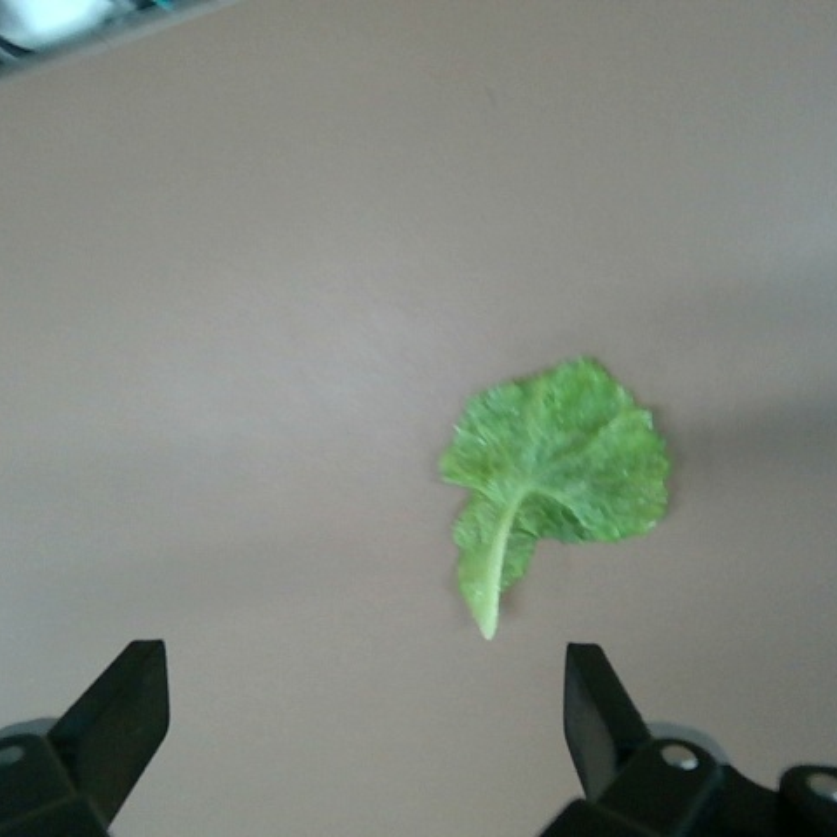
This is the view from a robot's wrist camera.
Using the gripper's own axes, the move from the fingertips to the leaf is 9.6 cm to the right, 2.6 cm up and 23.7 cm forward.
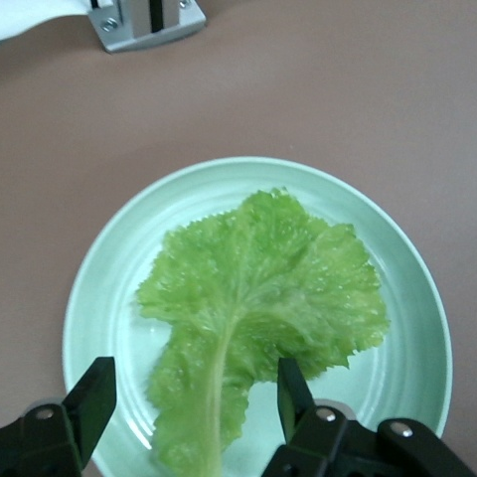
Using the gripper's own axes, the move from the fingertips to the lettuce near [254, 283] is 2.9 cm to the right, 3.6 cm up and 4.7 cm forward.
